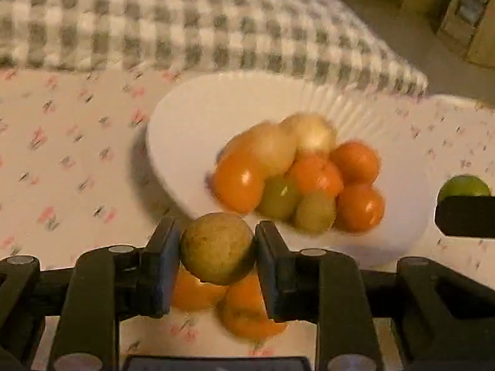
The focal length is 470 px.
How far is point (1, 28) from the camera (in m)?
0.373
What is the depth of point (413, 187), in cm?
32.2
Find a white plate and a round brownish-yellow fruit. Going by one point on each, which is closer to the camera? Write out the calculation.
White plate: pixel (204, 103), depth: about 36.1 cm
Round brownish-yellow fruit: pixel (218, 246), depth: about 13.7 cm
Comparison: 13.7 < 36.1
Answer: round brownish-yellow fruit
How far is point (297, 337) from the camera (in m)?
0.246
